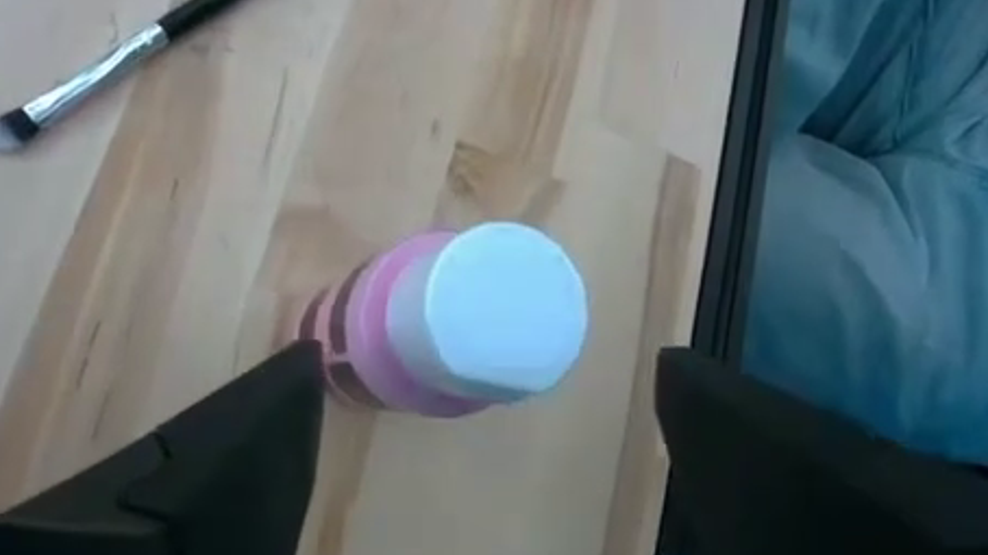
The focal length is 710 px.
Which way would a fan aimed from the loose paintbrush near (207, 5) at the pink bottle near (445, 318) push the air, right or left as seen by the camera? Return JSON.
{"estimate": "right"}
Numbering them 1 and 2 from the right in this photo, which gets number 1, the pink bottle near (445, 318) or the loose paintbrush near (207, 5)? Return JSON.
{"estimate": "the pink bottle"}
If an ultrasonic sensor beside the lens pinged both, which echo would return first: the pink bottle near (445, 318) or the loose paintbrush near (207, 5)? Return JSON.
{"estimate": "the pink bottle"}
